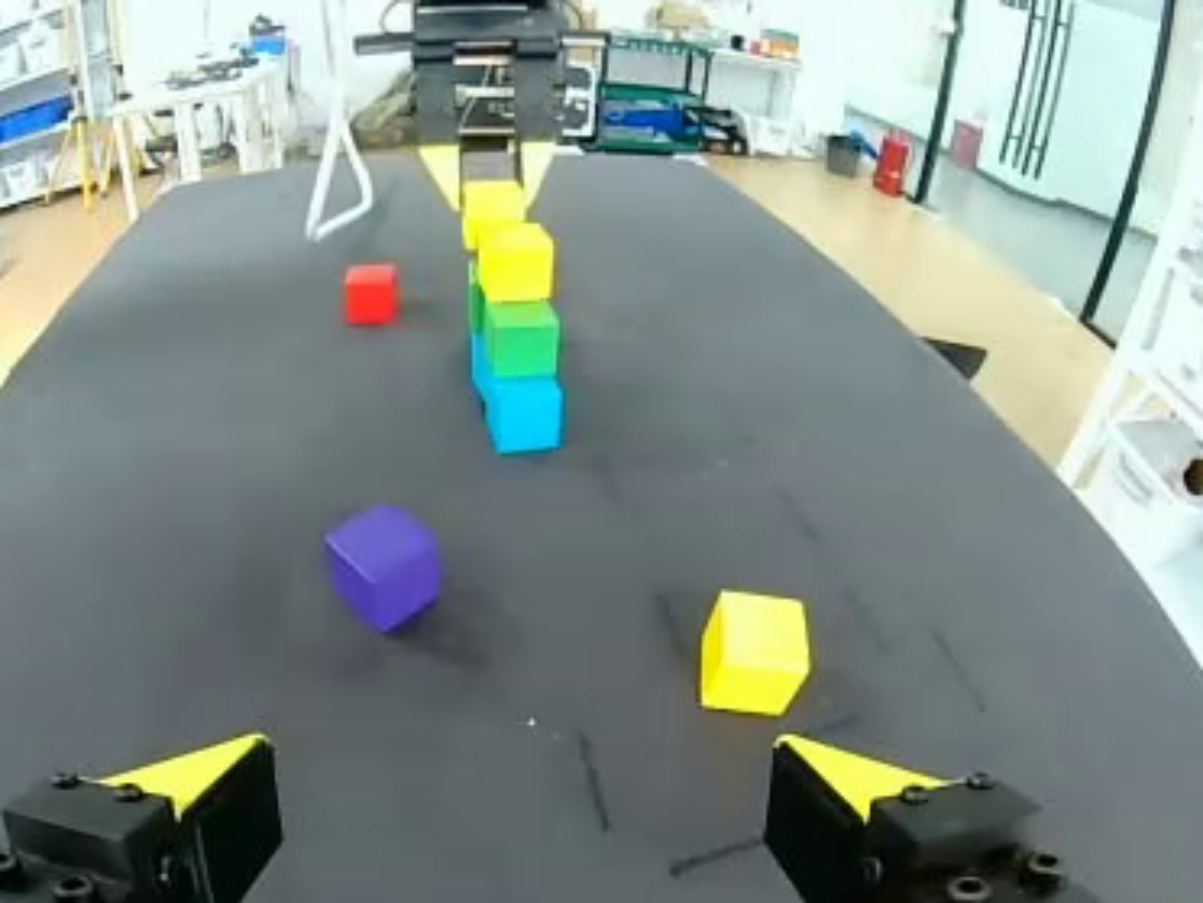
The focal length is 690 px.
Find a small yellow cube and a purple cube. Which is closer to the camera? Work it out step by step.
Small yellow cube: at (486, 199), depth ≈ 32.9 cm
Purple cube: at (379, 555), depth ≈ 22.9 cm
Comparison: 22.9 < 32.9
Answer: purple cube
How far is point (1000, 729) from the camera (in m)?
0.21
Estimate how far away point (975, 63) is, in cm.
285.9
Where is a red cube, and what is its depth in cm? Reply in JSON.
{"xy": [373, 286], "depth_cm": 40.1}
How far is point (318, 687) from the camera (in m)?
0.22
